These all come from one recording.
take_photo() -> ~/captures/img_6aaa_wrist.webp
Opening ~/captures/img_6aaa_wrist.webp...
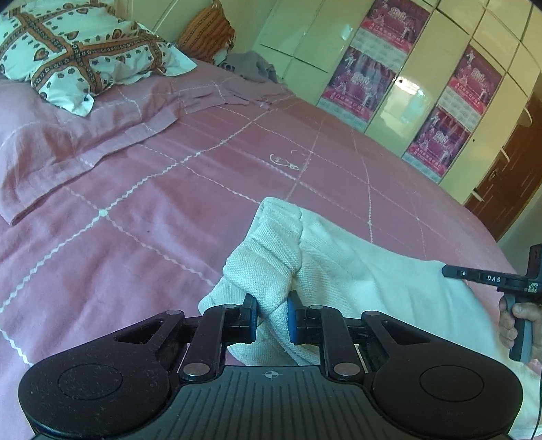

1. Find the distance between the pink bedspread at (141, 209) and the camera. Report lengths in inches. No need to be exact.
Looks like 9 in.
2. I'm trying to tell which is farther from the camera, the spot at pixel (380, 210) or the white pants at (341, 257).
The spot at pixel (380, 210) lies farther out.
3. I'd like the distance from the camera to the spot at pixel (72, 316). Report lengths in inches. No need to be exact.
Approximately 5 in.
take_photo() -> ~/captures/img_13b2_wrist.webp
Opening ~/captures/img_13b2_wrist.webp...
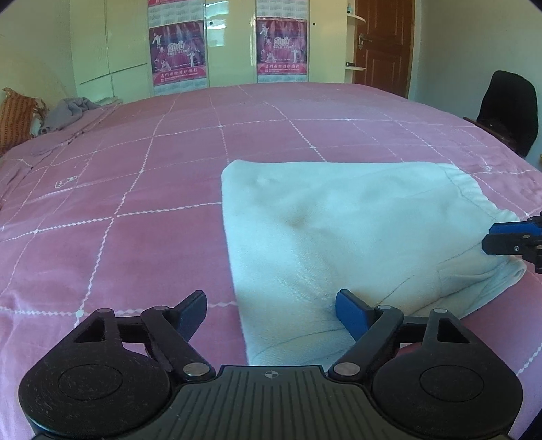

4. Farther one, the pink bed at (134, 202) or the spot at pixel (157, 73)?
That would be the spot at pixel (157, 73).
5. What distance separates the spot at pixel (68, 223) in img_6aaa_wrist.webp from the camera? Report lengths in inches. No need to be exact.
Roughly 7 in from the viewpoint.
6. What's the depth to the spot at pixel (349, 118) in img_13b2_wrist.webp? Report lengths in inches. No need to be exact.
Depth: 24 in.
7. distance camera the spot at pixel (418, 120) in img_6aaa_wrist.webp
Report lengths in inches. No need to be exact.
63 in.
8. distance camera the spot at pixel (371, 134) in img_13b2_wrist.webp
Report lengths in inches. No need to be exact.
Its depth is about 20 in.
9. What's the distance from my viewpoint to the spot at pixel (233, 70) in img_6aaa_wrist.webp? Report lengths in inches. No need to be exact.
Estimated at 36 in.
